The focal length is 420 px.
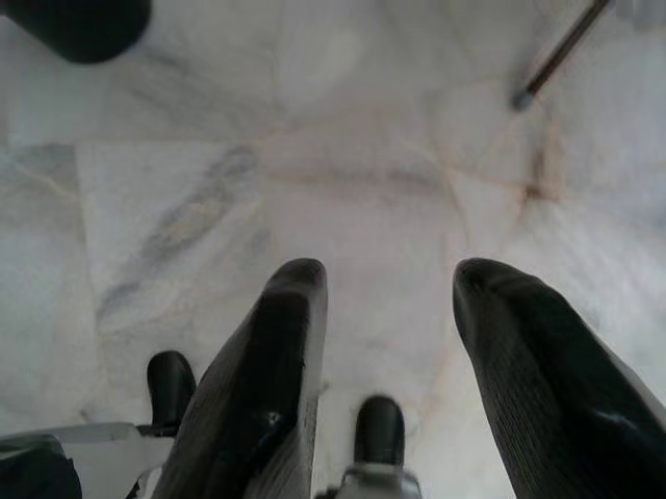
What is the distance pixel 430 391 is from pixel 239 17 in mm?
768

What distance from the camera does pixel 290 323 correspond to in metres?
0.065

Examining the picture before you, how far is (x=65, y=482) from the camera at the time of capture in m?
0.330

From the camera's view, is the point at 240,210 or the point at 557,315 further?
the point at 240,210

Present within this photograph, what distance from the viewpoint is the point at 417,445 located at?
0.625 m

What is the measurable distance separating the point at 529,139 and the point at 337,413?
540 mm

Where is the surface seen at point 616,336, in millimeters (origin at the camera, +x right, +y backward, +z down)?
(437, -643, 141)

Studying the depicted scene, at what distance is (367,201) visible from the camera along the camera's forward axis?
27.25 inches

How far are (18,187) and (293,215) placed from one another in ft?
1.638

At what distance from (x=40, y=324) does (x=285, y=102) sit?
553 mm

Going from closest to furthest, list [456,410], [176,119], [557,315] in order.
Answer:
1. [557,315]
2. [456,410]
3. [176,119]

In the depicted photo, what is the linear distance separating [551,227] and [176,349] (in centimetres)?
62.9

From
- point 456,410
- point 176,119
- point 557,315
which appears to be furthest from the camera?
point 176,119

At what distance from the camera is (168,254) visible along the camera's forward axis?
0.693m

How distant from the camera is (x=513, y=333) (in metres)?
0.069

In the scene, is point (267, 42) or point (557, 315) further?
point (267, 42)

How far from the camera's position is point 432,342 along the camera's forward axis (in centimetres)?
64.7

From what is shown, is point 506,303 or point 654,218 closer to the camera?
point 506,303

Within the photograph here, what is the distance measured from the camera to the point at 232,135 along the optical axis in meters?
0.733

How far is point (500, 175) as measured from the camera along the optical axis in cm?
69.0

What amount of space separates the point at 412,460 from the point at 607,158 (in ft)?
1.876

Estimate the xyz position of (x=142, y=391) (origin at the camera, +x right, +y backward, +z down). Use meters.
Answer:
(-0.298, -0.658, 0.231)

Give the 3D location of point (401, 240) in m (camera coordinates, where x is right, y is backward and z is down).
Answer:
(0.111, -0.678, -0.006)
